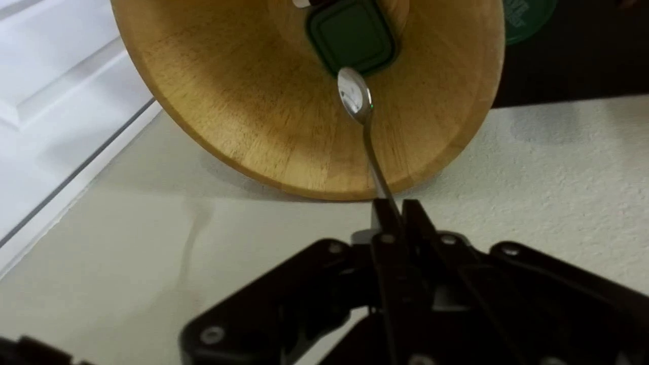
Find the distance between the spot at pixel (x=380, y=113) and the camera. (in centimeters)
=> 40.5 centimeters
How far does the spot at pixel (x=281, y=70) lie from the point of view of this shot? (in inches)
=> 17.1 inches
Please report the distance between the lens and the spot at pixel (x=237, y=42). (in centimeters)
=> 40.1 centimeters
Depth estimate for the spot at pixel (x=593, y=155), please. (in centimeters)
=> 34.9 centimeters
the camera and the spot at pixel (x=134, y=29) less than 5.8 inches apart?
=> nope
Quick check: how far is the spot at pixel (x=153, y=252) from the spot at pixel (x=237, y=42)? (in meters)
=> 0.273 meters
